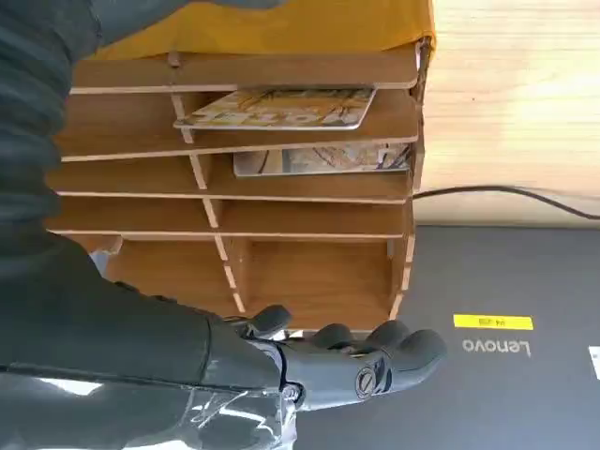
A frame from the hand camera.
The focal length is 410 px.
The distance between the lens and point (546, 330) is 13.9 inches.
Between point (309, 419) and point (136, 129), the more distant from the lens is point (309, 419).
The Euclidean distance from point (182, 171) to point (500, 332) measures 12.3 inches.
